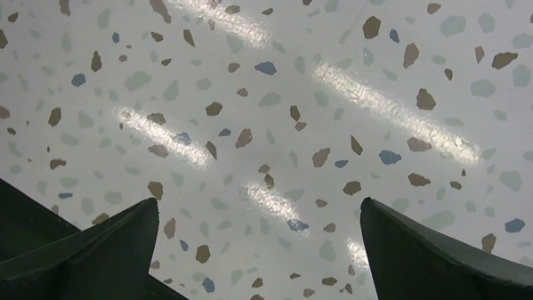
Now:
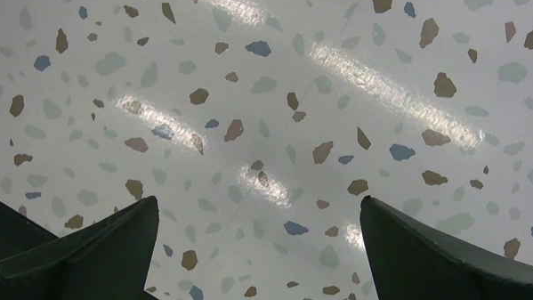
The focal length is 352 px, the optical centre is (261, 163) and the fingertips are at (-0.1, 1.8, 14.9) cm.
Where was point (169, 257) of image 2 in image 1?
[185, 251]
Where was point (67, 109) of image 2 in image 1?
[98, 119]
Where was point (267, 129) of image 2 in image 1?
[273, 137]
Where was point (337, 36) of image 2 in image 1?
[333, 57]
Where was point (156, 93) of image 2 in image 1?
[176, 105]
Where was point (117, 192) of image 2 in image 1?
[140, 193]
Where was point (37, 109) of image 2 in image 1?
[73, 120]
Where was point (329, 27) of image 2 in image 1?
[326, 50]
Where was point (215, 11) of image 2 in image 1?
[229, 36]
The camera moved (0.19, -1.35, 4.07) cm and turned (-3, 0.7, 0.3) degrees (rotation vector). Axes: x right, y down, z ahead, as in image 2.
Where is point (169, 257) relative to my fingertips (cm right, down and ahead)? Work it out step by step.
Same point in image 1: (185, 251)
Lens distortion: small
With the camera's turn undone = (185, 251) rotated by (3, -0.7, -0.3) degrees = (182, 232)
Parallax in y = 232 − 257 = -25 px
Pixels from centre = 232 − 163 = 69 px
Depth = (focal length × move down − pixels from centre × move ahead) ÷ parallax = (352 × (-1.35) − 69 × 4.07) ÷ (-25) = (-475.2 − 280.83) ÷ (-25) = -756.03 ÷ (-25) = 30.2 cm
Right of the camera = (x − centre x) × depth ÷ focal length = (169 − 261) × 30.2 ÷ 352 = -7.9 cm
Down from the camera = (y − centre y) × depth ÷ focal length = (257 − 163) × 30.2 ÷ 352 = 8.1 cm
Offset = (right, down, depth) − fingertips = (-7.9, 8.1, 30.2) − (-0.1, 1.8, 14.9) = (-7.8, 6.3, 15.3) cm
Is that point where the fingertips would close? no
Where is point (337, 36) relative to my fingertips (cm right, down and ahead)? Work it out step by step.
Same point in image 1: (333, 57)
Lens distortion: small
With the camera's turn undone = (333, 57) rotated by (3, -0.7, -0.3) degrees = (329, 36)
Parallax in x = 329 − 337 = -8 px, too small to triangulate
Estimated depth ≈ 26.0 cm
Right of the camera = (x − centre x) × depth ÷ focal length = (337 − 261) × 26.0 ÷ 352 = 5.6 cm
Down from the camera = (y − centre y) × depth ÷ focal length = (36 − 163) × 26.0 ÷ 352 = -9.4 cm
Offset = (right, down, depth) − fingertips = (5.6, -9.4, 26.0) − (-0.1, 1.8, 14.9) = (5.7, -11.2, 11.1) cm
Is that point where the fingertips would close? no
